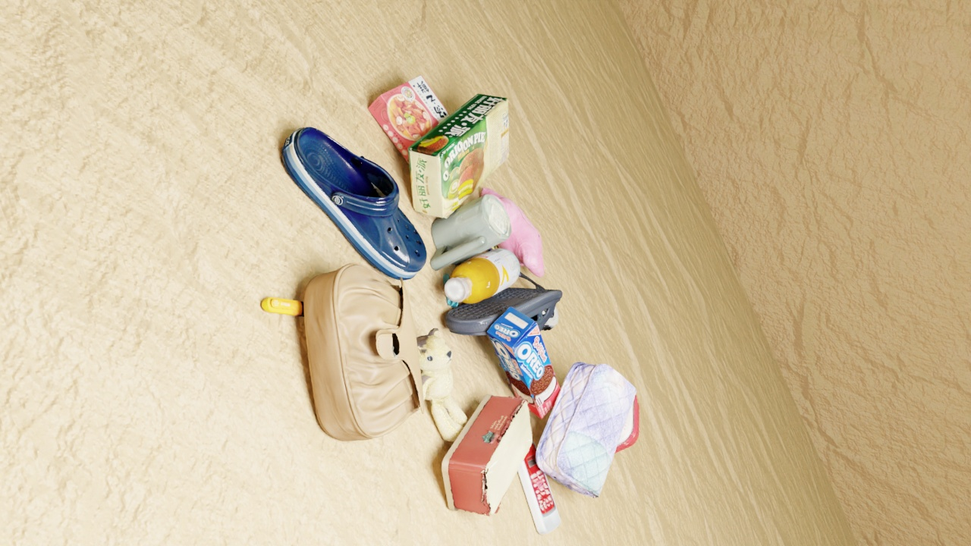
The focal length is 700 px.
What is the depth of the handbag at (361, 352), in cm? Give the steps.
Edges: (350, 264), (371, 439)
True span across the line of sight ≈ 20.9 cm
Span in the image = √((371 - 350)² + (439 - 264)²) = 176 px
Distance = focal length × true span / span in the image = 700 × 20.9 / 176 = 83.1 cm
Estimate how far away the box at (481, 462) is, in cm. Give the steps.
Edges: (516, 397), (454, 510)
True span across the line of sight ≈ 17.5 cm
Span in the image = √((516 - 454)² + (510 - 397)²) = 129 px
Distance = focal length × true span / span in the image = 700 × 17.5 / 129 = 95.0 cm
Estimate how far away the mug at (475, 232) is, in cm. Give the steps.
Edges: (430, 262), (511, 226)
True span across the line of sight ≈ 14.0 cm
Span in the image = √((511 - 430)² + (262 - 226)²) = 89 px
Distance = focal length × true span / span in the image = 700 × 14.0 / 89 = 110.1 cm
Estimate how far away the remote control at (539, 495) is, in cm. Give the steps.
Edges: (525, 455), (550, 532)
True span across the line of sight ≈ 12.4 cm
Span in the image = √((550 - 525)² + (532 - 455)²) = 81 px
Distance = focal length × true span / span in the image = 700 × 12.4 / 81 = 107.2 cm
